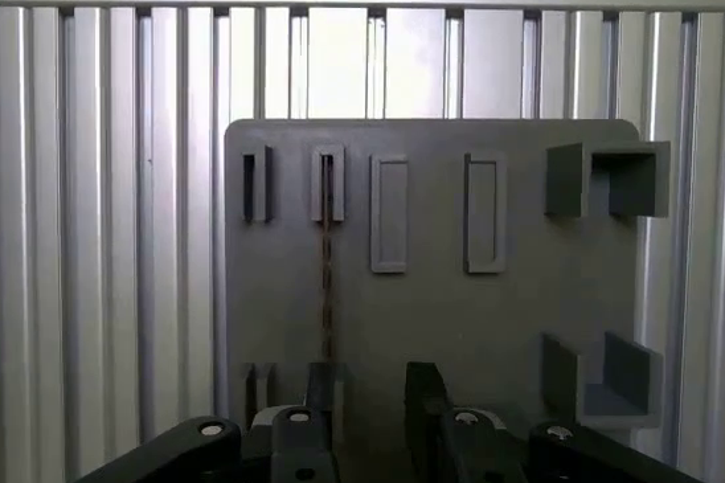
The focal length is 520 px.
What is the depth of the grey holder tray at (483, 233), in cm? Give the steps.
True span ~ 20.5 cm
Edge pixels: (226, 287), (633, 287)
Span in pixels = 633 - 226 = 407 px
Depth = focal length * true span / span in pixels = 520 * 20.5 / 407 = 26.2 cm
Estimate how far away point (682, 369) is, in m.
0.269
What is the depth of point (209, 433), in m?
0.105
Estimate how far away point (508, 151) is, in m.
0.257
